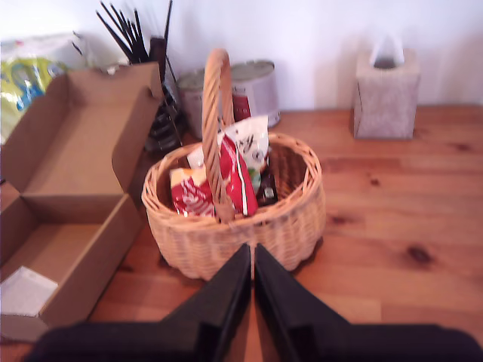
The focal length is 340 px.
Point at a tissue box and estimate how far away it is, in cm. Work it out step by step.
Pixel: (386, 90)
Edges: (381, 138), (392, 37)
Size in the image = sqrt((392 - 381)^2 + (138 - 37)^2) = 102 px
True size: about 17.6 cm
Distance from the camera = focal length * true size / size in the image = 340 * 17.6 / 102 = 58.7 cm
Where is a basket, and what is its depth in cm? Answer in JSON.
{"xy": [227, 227], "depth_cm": 33.4}
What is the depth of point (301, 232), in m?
0.374
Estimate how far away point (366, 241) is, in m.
0.438
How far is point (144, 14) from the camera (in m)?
0.711
